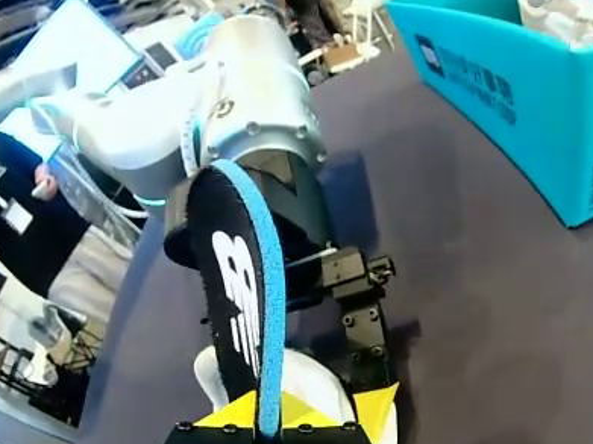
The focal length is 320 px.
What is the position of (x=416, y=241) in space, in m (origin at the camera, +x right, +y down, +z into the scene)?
(0.103, 0.014, 0.262)

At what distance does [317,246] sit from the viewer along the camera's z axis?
177 millimetres

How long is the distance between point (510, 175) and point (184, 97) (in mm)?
306

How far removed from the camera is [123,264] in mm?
1117

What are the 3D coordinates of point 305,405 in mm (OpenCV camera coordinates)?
(4, 61, 94)

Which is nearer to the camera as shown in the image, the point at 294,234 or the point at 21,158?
the point at 294,234

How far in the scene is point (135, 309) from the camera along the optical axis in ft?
1.486

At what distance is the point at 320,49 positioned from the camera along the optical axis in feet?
6.315

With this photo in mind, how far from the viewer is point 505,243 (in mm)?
212

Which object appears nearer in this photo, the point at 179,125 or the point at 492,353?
the point at 492,353

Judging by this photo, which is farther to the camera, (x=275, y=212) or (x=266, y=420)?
(x=275, y=212)

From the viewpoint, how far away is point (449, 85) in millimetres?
339

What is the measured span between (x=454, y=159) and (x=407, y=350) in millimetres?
205

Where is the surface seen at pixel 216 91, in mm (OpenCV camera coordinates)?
(-60, -104, 231)

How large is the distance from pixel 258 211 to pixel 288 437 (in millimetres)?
69

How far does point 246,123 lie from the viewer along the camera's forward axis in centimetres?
20.7

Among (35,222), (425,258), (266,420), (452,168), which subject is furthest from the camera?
(35,222)

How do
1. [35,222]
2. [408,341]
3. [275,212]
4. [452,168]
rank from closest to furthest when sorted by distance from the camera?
[275,212] → [408,341] → [452,168] → [35,222]

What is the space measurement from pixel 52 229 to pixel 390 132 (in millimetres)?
1179

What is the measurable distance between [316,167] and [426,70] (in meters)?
0.290

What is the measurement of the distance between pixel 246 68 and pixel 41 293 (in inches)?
47.78

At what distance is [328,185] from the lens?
390 millimetres

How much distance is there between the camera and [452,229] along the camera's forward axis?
9.84 inches
